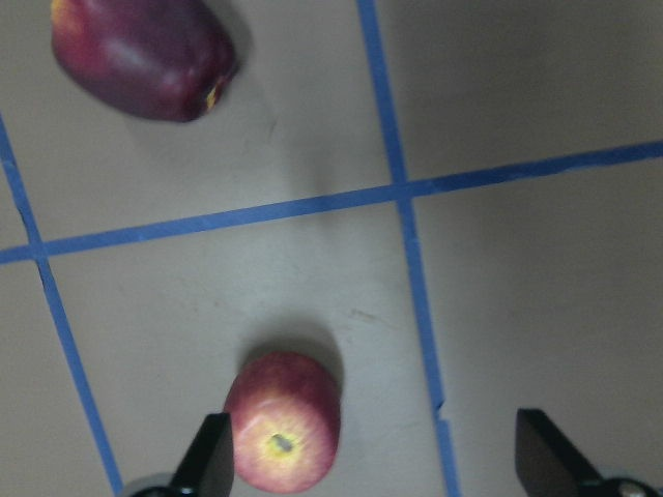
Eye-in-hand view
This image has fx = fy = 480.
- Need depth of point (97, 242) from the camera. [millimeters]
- 304 mm.
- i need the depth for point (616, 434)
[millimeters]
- 320 mm.
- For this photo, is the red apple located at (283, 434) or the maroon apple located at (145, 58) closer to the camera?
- The maroon apple.
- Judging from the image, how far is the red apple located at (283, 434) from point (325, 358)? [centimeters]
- 6 cm.
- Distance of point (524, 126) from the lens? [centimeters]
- 28 cm.
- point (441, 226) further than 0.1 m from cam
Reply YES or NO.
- YES.
